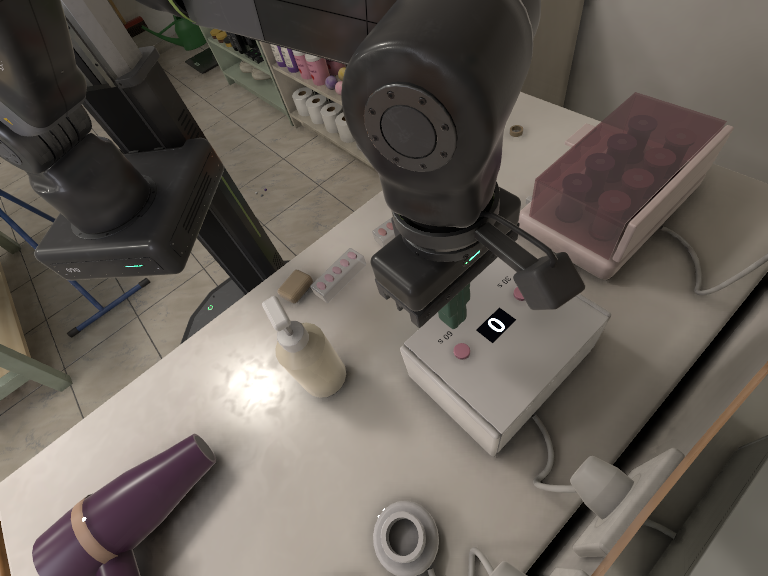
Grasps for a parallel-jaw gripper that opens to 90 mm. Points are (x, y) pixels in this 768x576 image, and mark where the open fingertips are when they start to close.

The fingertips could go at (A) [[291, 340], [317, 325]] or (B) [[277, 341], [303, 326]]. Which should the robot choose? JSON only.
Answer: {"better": "B", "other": "finger_hits_object"}

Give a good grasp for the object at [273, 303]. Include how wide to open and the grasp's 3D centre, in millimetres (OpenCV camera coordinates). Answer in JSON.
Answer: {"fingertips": [[269, 335], [302, 315]], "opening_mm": 40, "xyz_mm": [-107, 41, 445]}

